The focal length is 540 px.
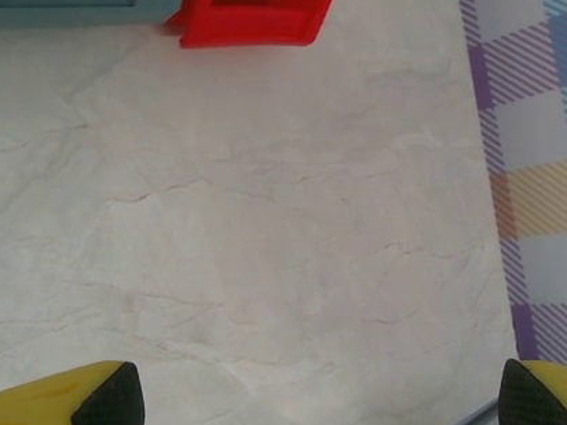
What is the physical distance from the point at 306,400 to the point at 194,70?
25.2 centimetres

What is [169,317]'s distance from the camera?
0.342 meters

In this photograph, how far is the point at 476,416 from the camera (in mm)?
549

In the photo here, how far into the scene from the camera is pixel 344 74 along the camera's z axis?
0.482 metres

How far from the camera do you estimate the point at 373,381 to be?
17.93 inches

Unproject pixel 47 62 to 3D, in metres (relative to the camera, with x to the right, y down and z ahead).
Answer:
(-0.134, -0.086, 0.312)

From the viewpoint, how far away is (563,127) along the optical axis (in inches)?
24.95

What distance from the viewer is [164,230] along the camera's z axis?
34.7 centimetres

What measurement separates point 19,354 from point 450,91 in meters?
0.499

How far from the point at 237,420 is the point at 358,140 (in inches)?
9.95

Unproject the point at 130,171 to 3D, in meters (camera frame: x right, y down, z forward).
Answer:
(-0.094, -0.026, 0.337)

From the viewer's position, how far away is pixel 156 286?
1.113 ft

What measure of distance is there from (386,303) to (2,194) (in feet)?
1.038

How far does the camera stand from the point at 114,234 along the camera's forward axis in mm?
326

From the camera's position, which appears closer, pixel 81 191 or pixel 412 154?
pixel 81 191

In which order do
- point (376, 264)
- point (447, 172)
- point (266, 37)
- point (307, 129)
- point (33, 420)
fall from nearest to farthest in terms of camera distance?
point (33, 420) < point (266, 37) < point (307, 129) < point (376, 264) < point (447, 172)

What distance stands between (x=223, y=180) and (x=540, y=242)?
470mm

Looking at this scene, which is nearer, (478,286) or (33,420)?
(33,420)

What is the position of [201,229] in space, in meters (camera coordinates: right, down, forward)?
(-0.054, 0.011, 0.365)

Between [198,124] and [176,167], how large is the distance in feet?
0.120

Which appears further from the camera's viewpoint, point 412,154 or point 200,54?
point 412,154

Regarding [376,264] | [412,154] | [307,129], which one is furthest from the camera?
[412,154]

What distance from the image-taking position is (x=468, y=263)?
0.576 m
